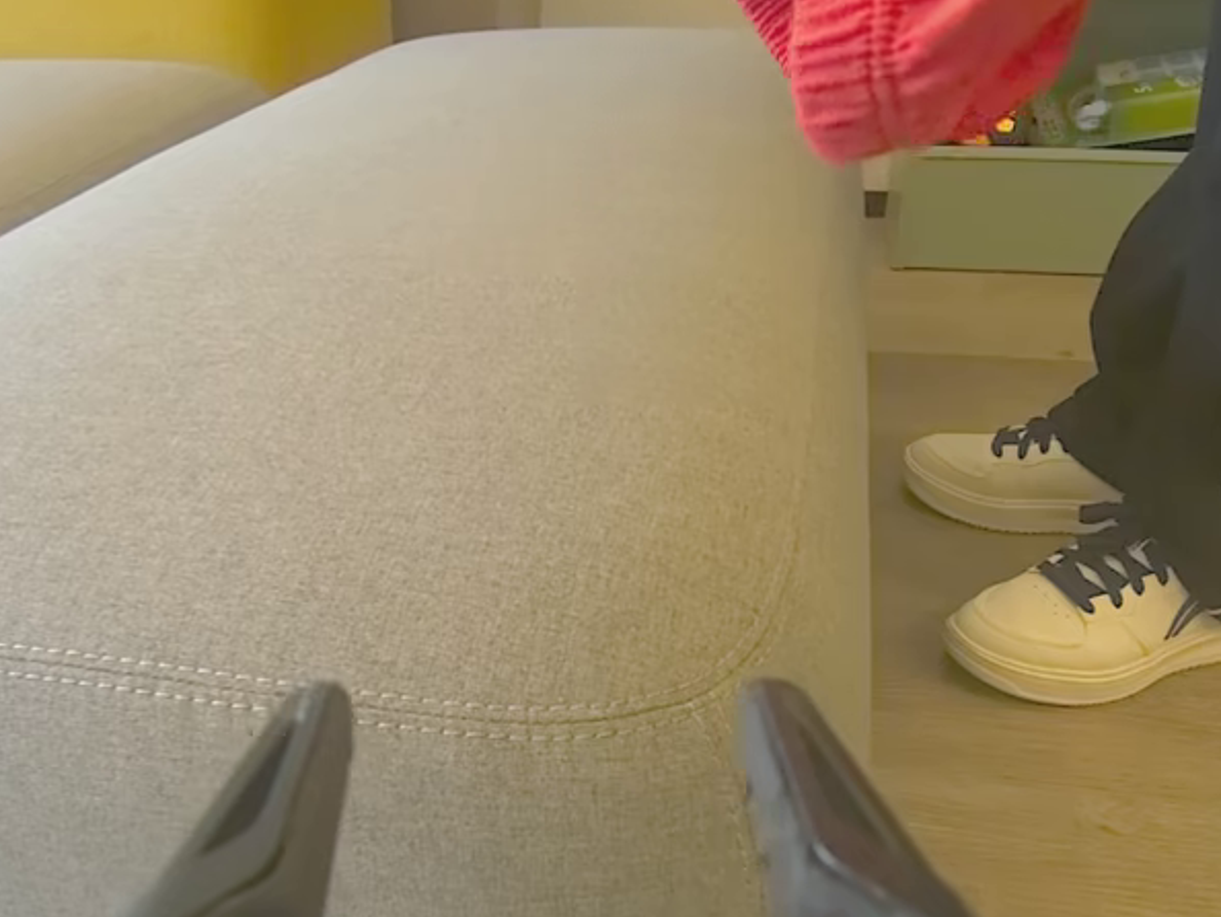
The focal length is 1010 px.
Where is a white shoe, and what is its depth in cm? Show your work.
Location: (1006, 484)
Edges: (1012, 428), (1012, 531)
Span in pixels = 531 - 428 = 103 px
Physical span ≈ 10.5 cm
Depth = focal length · physical span / span in pixels = 1010 · 10.5 / 103 = 103.0 cm
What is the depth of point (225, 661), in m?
0.314
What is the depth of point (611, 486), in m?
0.350
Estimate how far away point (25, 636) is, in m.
0.327
